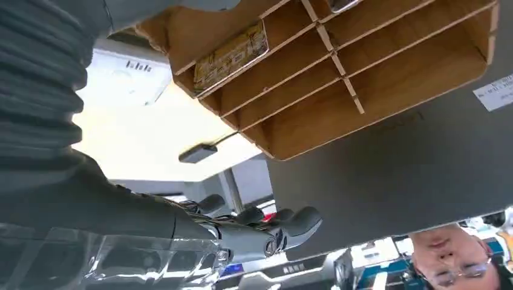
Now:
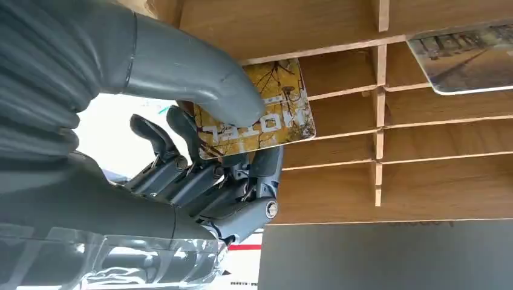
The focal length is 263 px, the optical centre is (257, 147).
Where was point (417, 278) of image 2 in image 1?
[400, 170]
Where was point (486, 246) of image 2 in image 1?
[445, 127]
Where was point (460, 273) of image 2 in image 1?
[430, 154]
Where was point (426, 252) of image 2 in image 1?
[402, 148]
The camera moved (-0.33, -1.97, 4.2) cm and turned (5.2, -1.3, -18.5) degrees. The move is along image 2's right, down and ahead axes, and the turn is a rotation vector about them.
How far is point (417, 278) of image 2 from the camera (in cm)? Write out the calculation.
Same point in image 1: (400, 170)
Lens distortion: small
Without the rotation = (400, 170) rotated by (-5.2, 1.3, 18.5) degrees = (392, 241)
Parallax in y = 241 - 278 = -37 px
Pixels from centre = 241 - 147 = 94 px
Depth = (focal length * move down - pixels from centre * move ahead) / parallax = (263 * (-1.97) - 94 * 4.2) / (-37) = (-518.11 - 394.8) / (-37) = -912.91 / (-37) = 24.7 cm
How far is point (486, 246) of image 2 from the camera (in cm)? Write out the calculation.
Same point in image 1: (445, 127)
Lens distortion: small
Without the rotation = (445, 127) rotated by (-5.2, 1.3, 18.5) degrees = (448, 213)
Parallax in x = 448 - 486 = -38 px
Pixels from centre = 448 - 257 = 191 px
Depth = (focal length * move right - pixels from centre * move ahead) / parallax = (263 * (-0.33) - 191 * 4.2) / (-38) = (-86.79 - 802.2) / (-38) = -888.99 / (-38) = 23.4 cm
